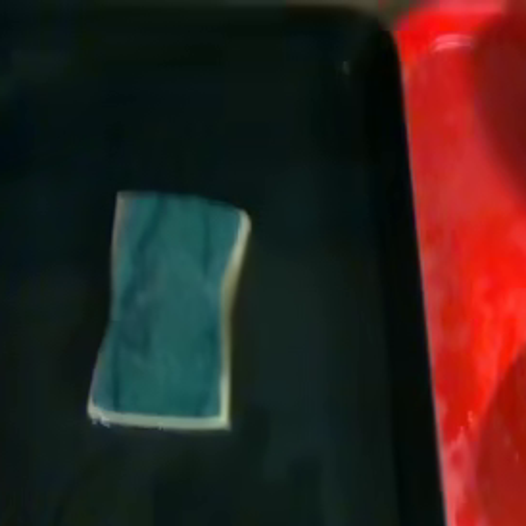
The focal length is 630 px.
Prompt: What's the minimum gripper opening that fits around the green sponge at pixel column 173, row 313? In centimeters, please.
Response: 4.7 centimetres

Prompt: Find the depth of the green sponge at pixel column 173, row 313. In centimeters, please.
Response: 24.6 centimetres

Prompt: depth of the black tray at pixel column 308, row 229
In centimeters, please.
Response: 28.8 centimetres

